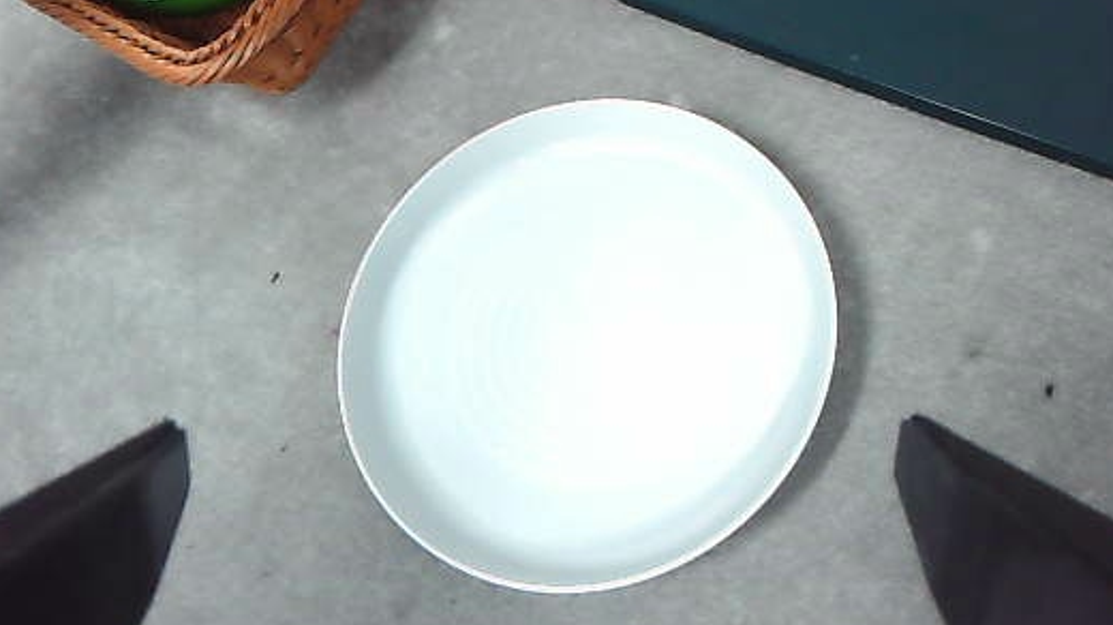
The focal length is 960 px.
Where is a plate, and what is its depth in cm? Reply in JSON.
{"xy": [589, 337], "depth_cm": 36.1}
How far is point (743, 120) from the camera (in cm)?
38.3
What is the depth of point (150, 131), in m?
0.493
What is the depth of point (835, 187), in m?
0.358
